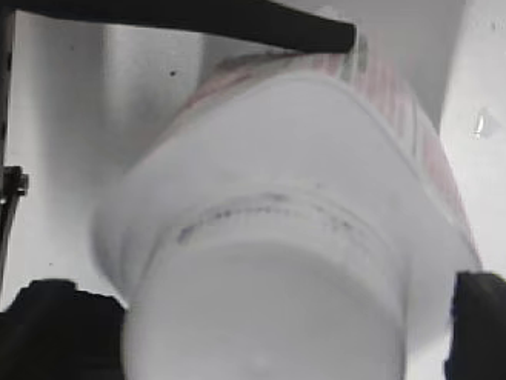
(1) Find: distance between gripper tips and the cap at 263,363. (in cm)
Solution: 1.6 cm
